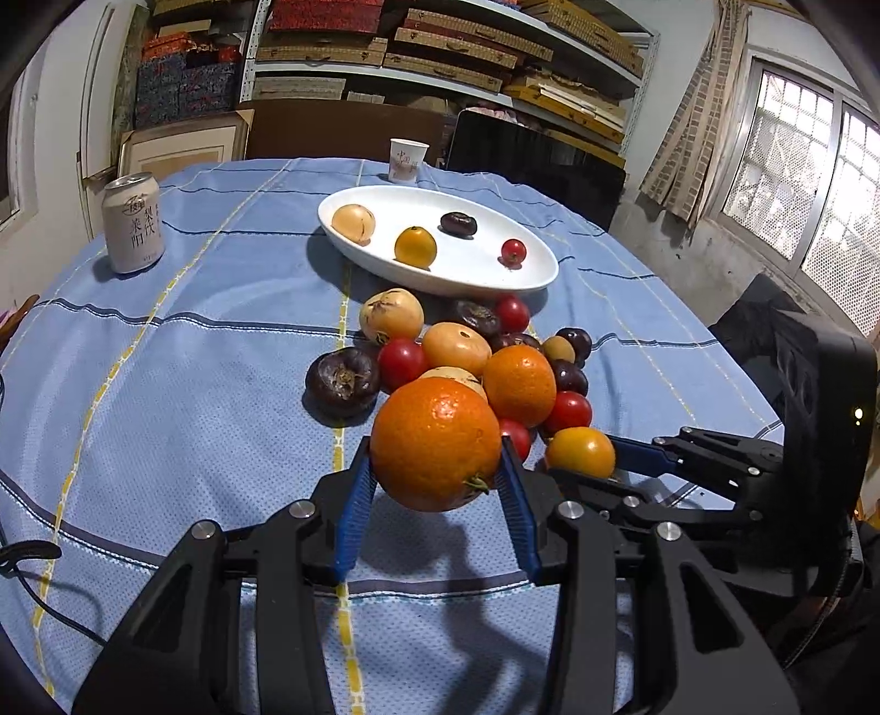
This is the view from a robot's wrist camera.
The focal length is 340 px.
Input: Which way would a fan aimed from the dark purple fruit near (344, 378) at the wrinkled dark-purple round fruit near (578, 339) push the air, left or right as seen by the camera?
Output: right
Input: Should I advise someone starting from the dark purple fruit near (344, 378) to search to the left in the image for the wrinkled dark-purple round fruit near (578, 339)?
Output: no
